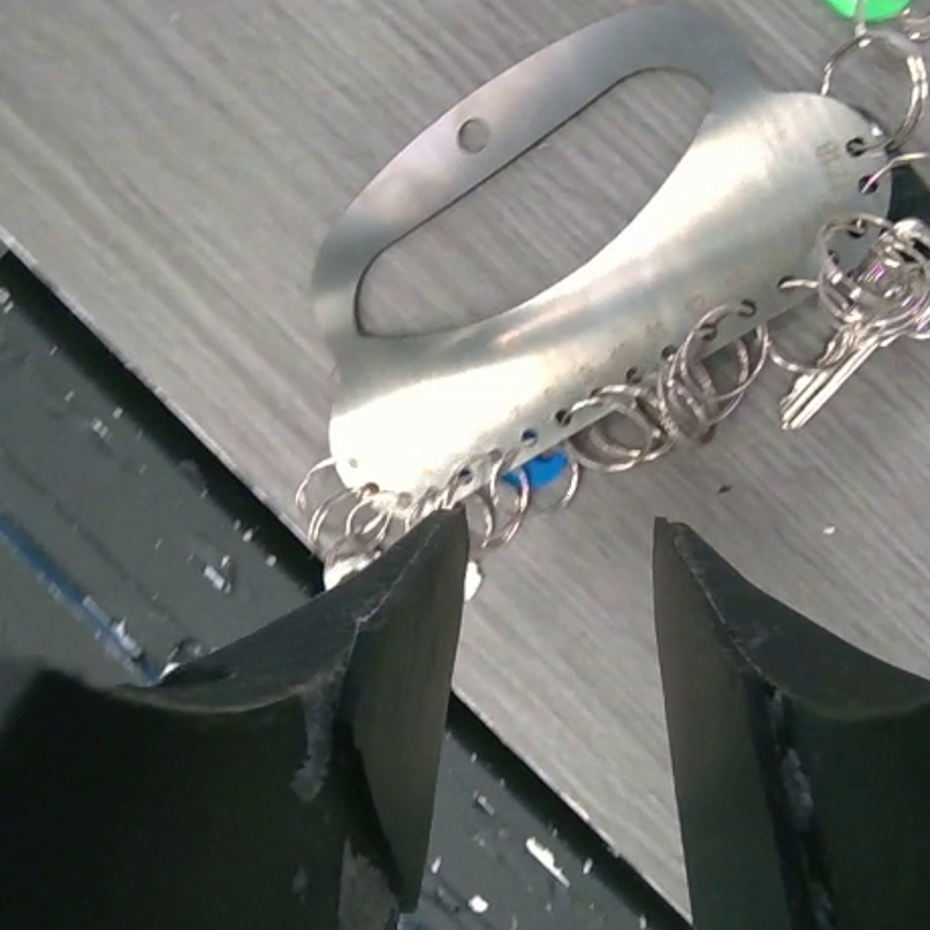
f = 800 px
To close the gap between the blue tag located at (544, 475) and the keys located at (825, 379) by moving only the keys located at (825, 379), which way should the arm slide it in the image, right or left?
Left.
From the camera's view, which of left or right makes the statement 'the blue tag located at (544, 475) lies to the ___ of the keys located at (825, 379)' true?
Left.
